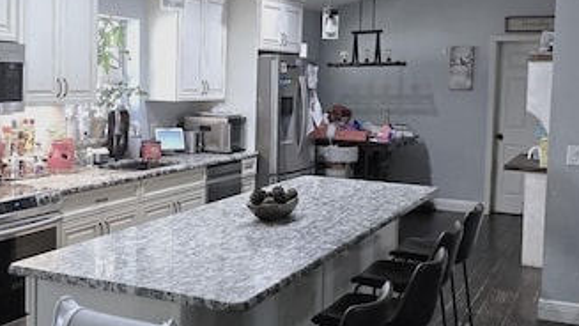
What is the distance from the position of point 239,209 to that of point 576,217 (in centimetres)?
234

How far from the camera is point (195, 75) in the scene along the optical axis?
6009mm

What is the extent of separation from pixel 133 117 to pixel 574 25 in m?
3.17

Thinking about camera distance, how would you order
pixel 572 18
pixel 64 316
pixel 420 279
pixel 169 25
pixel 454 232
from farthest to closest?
pixel 169 25, pixel 572 18, pixel 454 232, pixel 420 279, pixel 64 316

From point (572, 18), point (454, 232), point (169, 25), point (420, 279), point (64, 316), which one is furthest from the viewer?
point (169, 25)

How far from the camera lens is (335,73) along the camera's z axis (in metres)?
9.18

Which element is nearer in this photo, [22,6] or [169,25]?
[22,6]

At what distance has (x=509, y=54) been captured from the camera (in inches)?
332

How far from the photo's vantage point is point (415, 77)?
28.9 feet

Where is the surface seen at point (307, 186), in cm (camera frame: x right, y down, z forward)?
(10, 14, 440)

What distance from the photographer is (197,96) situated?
6.07 metres

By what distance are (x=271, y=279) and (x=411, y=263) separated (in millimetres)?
1701

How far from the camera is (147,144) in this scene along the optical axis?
17.9 ft

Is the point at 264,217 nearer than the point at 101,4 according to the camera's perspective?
Yes

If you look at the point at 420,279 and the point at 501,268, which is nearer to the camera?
the point at 420,279

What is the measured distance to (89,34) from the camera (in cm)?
472

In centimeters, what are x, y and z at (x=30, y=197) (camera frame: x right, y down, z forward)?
(-132, 18, 375)

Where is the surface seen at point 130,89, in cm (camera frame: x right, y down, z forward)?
(-122, -56, 563)

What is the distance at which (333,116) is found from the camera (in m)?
8.27

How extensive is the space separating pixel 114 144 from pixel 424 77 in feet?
14.6

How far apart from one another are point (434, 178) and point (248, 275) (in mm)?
6627

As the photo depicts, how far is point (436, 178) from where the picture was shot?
28.9 feet

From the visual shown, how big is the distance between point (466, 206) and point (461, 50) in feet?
5.70
